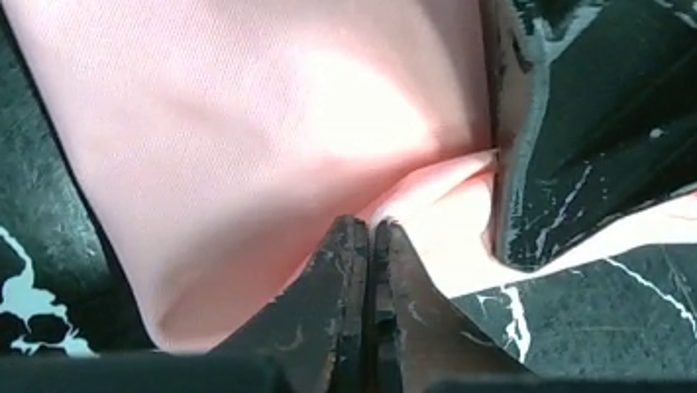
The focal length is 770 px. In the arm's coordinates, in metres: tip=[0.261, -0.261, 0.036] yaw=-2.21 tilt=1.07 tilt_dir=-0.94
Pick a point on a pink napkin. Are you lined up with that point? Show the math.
Pink napkin: pixel (238, 4)
Where the gripper would land if it went straight down: (377, 244)
Error right in the picture ≈ -0.026 m
Error up in the picture ≈ 0.047 m
Picture right, in the arm's axes = (cos(yaw), sin(yaw)) = (cos(-2.21), sin(-2.21)) = (-0.597, -0.803)
Picture up, in the arm's axes = (-sin(yaw), cos(yaw)) = (0.803, -0.597)
Move = error right × picture right + error up × picture up = -0.026 × (-0.597, -0.803) + 0.047 × (0.803, -0.597) = (0.053, -0.007) m
New position = tip + move = (0.261, -0.261) + (0.053, -0.007) = (0.314, -0.268) m
Distance to move = √(0.053² + (-0.007)²) = 0.053 m
Lined up (within 0.02 m)? 0.053 ≥ 0.02, so no
